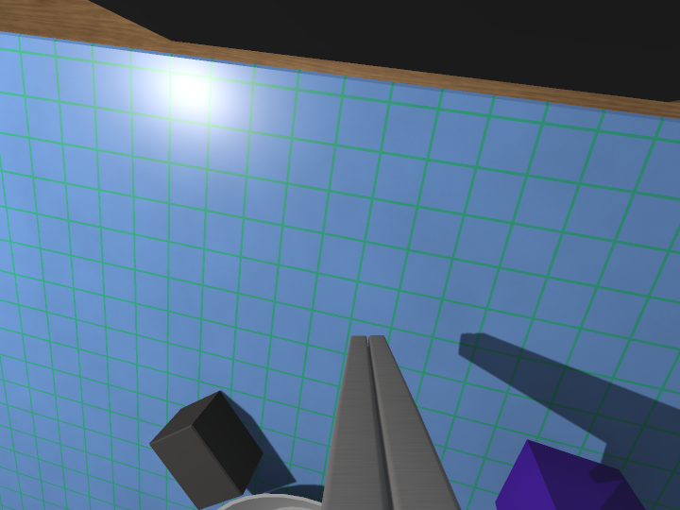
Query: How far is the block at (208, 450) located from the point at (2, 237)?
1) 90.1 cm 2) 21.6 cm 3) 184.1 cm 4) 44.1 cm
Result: 2)
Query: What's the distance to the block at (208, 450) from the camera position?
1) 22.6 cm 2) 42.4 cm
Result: 1)
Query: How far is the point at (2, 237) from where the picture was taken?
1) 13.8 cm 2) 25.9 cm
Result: 2)
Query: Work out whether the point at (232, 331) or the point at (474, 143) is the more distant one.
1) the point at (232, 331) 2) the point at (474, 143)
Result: 1)
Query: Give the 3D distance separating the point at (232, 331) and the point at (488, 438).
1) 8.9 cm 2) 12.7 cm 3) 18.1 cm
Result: 3)
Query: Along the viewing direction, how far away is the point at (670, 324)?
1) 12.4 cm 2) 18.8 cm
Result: 2)
